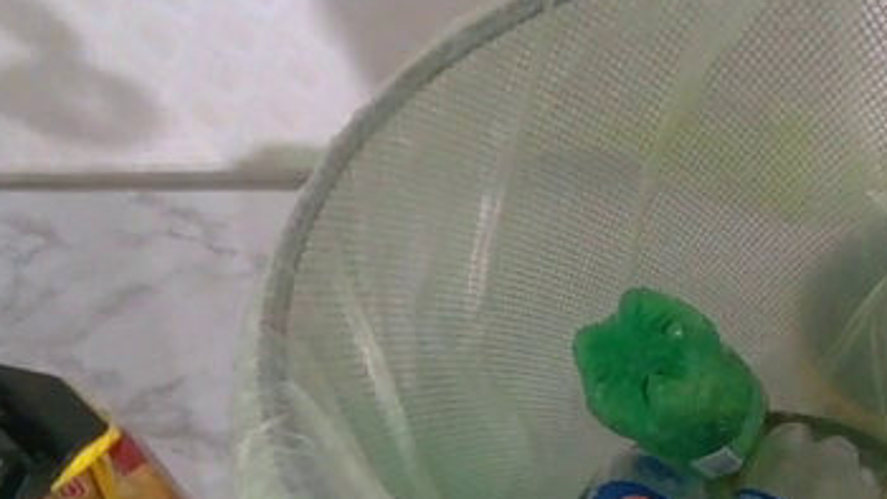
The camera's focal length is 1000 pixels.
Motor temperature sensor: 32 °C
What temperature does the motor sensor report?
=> The motor temperature sensor reports 32 °C.
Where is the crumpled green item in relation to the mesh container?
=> The crumpled green item is inside the mesh container.
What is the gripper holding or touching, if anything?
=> It isn't clear from the photo whether the gripper is holding or touching anything.
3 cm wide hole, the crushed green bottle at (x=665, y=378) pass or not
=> no
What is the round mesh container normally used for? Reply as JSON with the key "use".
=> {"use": "holding trash"}
